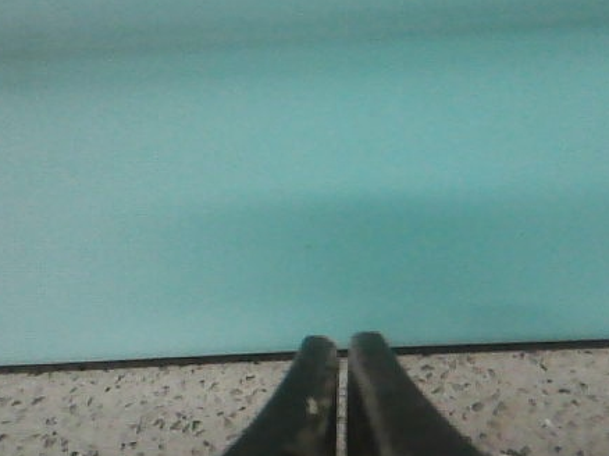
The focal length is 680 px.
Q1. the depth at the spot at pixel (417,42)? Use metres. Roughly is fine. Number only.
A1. 0.12

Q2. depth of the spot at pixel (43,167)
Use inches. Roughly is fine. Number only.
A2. 6

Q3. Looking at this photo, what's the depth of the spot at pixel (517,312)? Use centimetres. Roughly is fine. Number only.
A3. 16

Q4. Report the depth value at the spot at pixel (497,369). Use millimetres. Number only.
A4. 172

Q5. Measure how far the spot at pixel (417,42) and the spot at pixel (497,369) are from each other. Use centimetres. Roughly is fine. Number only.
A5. 9

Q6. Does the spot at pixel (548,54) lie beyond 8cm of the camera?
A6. yep

